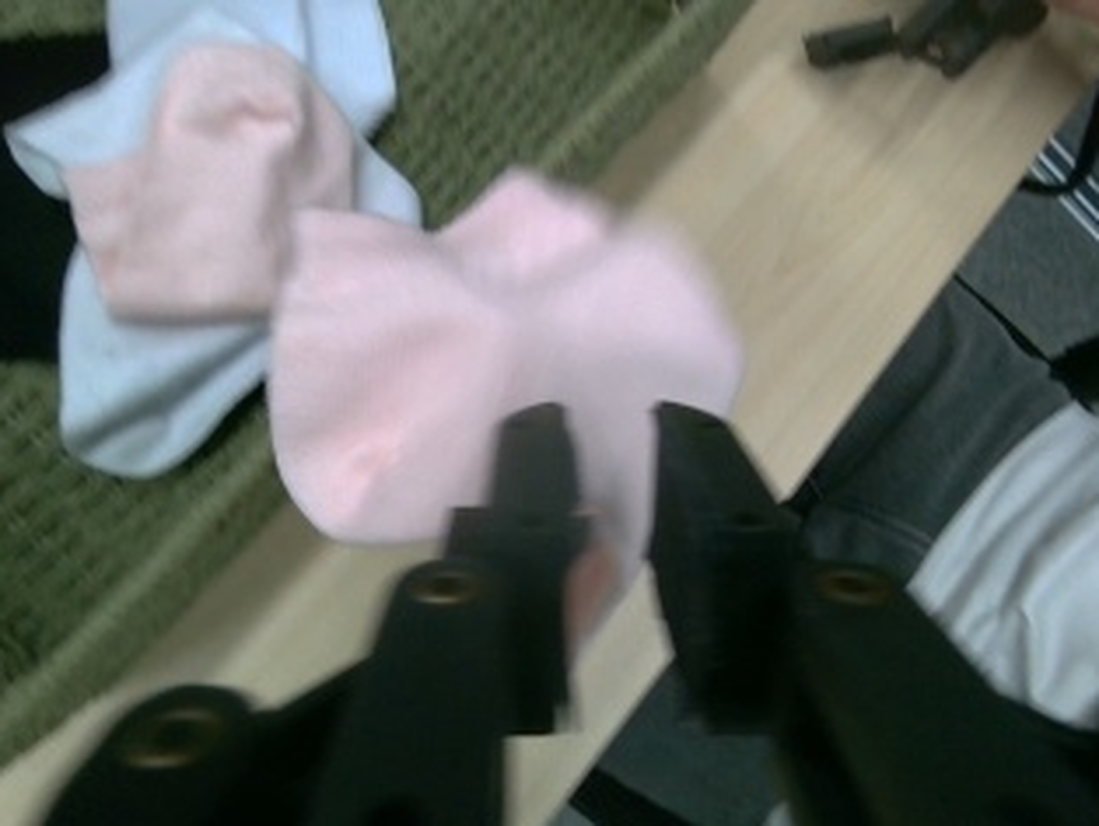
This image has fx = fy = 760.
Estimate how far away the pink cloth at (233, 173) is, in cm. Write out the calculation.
True size ≈ 10.2 cm
Edges: (106, 301), (316, 90)
Size in pixels = √((316 - 106)² + (301 - 90)²) = 298 px
Distance from the camera = focal length × true size / size in pixels = 760 × 10.2 / 298 = 26.0 cm
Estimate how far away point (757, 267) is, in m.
0.36
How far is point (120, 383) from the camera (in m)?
0.25
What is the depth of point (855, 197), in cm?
37.9
